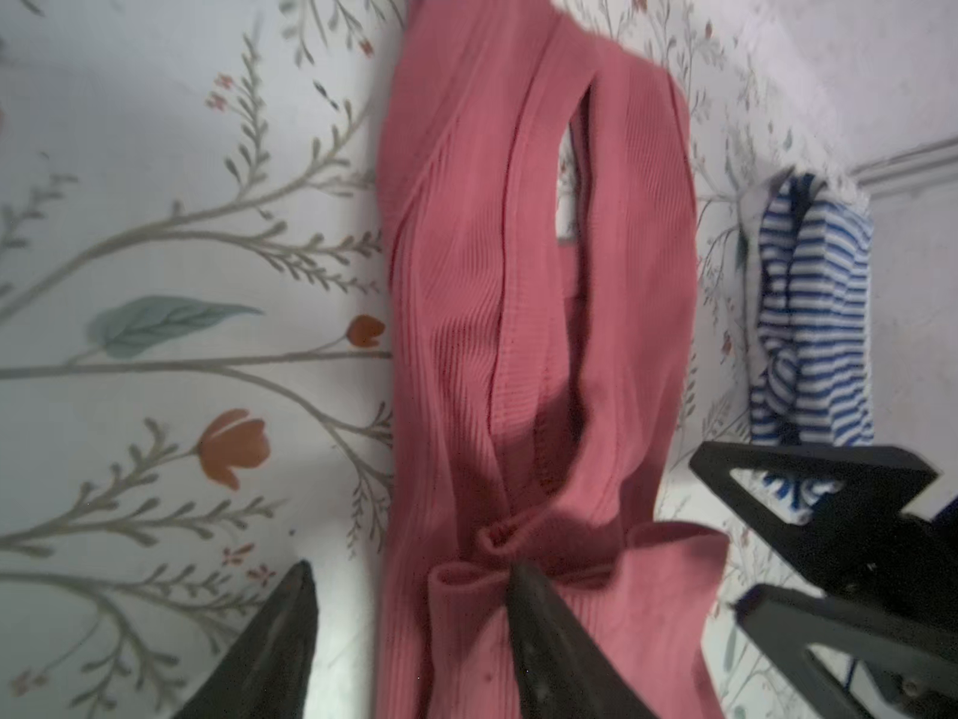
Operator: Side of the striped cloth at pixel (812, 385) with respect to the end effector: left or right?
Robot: Right
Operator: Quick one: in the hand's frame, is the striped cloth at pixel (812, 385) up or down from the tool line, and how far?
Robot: 3.5 cm down
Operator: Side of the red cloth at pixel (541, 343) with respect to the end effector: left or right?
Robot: Right
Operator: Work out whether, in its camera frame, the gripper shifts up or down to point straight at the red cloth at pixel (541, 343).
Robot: Up
